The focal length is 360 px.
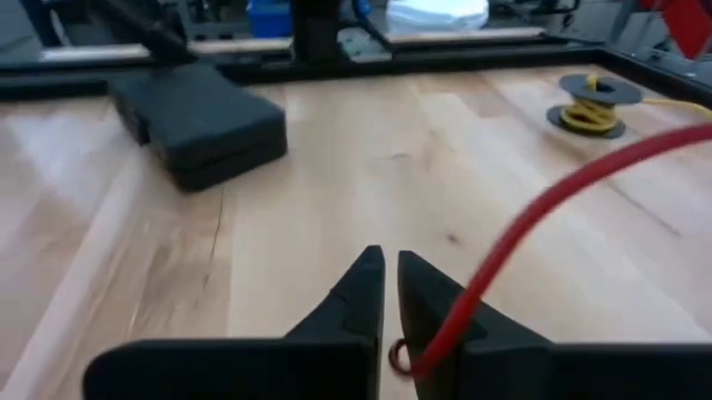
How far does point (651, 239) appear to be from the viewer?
0.714ft

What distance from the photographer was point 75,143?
30.1 centimetres

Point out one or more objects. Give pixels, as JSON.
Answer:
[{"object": "red cord", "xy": [447, 330]}, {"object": "yellow-tan cord", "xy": [589, 109]}]

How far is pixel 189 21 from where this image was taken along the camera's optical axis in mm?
2107

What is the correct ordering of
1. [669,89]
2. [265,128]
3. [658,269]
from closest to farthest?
[658,269] → [265,128] → [669,89]

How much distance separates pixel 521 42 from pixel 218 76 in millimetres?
399

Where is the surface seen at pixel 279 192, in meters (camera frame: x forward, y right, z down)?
(0.252, -0.054, -0.006)

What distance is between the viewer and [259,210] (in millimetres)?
237

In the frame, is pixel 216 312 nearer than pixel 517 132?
Yes

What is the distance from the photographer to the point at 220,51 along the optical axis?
16.88 inches

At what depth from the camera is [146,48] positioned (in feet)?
1.187

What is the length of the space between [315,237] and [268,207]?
0.043m

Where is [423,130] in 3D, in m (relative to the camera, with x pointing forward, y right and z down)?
(0.324, 0.059, -0.064)

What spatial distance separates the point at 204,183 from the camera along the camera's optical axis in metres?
0.250

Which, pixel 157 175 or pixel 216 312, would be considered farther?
pixel 157 175

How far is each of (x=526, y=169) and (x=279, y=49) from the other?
0.318 m

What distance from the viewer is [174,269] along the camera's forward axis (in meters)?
0.197

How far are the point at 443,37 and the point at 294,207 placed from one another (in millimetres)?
392
